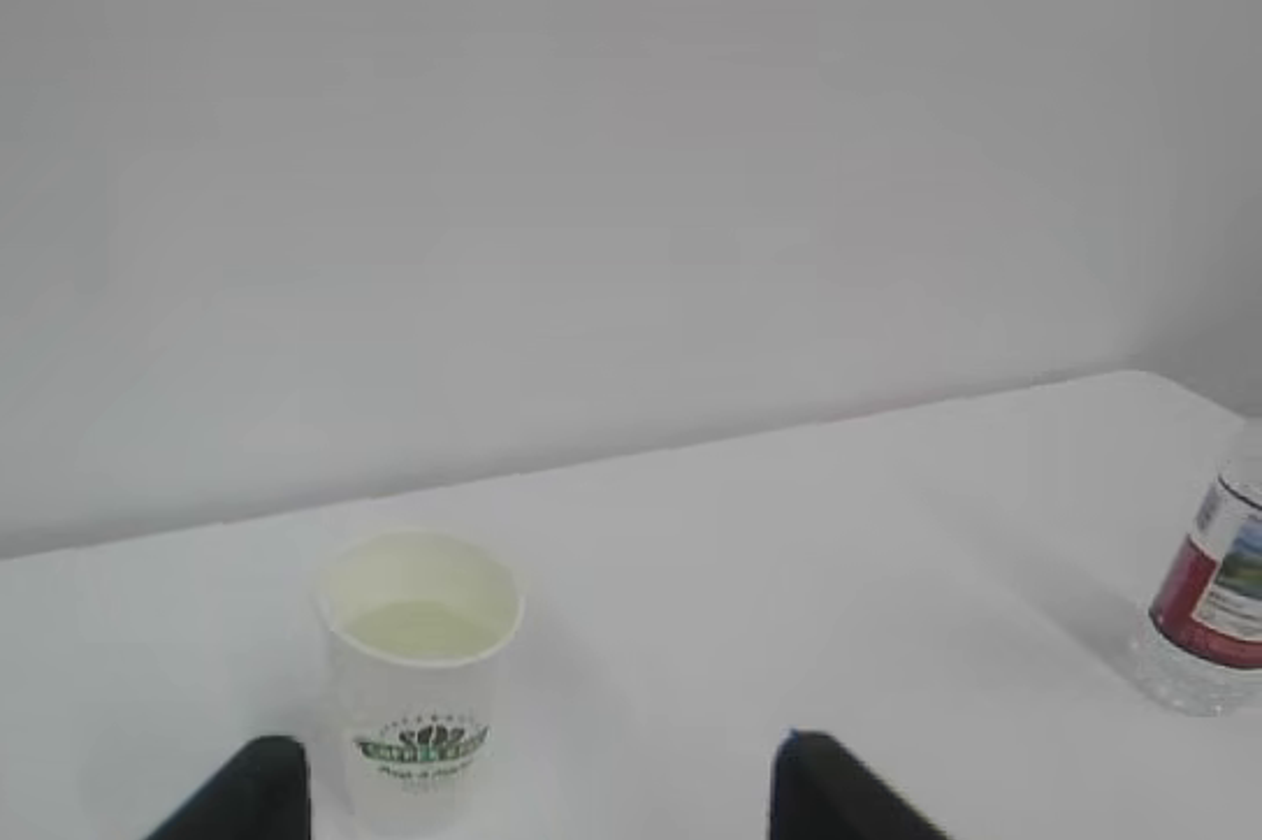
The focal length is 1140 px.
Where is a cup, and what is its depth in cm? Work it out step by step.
Position in the image: (418, 609)
Endpoints: (415, 529), (438, 826)
Span in the image = sqrt((438 - 415)^2 + (826 - 529)^2) = 298 px
Physical span ≈ 12.8 cm
Depth = focal length * physical span / span in the image = 1140 * 12.8 / 298 = 49.0 cm
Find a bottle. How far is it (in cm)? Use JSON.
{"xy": [1198, 643], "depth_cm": 58.9}
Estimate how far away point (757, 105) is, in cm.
67.0
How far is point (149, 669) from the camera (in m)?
0.57
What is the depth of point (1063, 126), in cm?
78.0
